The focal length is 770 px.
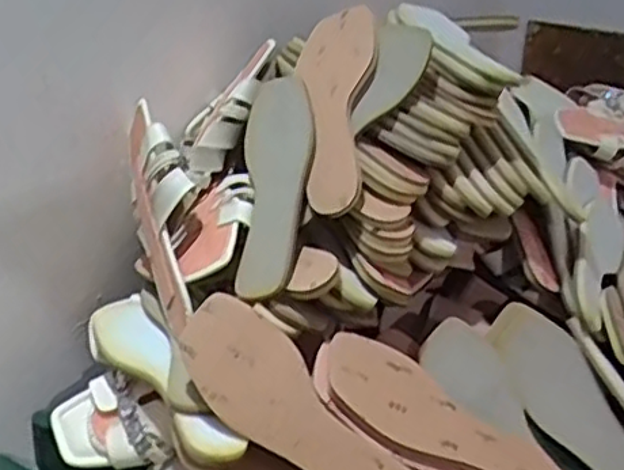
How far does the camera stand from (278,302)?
0.67m

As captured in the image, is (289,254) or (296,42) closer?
(289,254)

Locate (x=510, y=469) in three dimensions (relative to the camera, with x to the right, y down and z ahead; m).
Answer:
(0.169, 0.199, 0.659)

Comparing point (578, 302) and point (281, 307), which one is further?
point (578, 302)

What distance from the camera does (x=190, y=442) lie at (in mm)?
614

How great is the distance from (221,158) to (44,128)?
0.17 metres

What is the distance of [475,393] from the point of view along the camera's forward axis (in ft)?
2.40

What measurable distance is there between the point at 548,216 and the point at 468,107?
0.15 metres

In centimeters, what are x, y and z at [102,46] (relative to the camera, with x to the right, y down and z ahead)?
(-19.1, -17.1, 69.2)

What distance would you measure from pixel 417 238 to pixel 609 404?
0.24 m

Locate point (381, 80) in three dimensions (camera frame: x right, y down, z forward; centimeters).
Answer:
(7.4, -16.4, 81.3)

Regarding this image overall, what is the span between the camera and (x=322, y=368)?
2.110ft

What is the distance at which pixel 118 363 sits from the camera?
0.70 m

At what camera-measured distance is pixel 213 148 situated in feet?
2.53

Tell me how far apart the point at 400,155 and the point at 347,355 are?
7.46 inches

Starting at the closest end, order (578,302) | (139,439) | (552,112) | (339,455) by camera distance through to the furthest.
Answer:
1. (339,455)
2. (139,439)
3. (578,302)
4. (552,112)

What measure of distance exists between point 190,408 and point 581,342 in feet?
1.27

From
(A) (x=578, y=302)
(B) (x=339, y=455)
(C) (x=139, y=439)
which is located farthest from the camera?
(A) (x=578, y=302)

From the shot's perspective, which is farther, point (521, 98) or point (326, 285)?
point (521, 98)

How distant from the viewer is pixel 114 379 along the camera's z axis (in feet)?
2.36

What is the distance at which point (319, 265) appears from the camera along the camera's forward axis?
2.180 feet

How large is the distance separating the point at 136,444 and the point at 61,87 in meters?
0.33

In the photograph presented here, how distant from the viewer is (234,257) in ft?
2.29
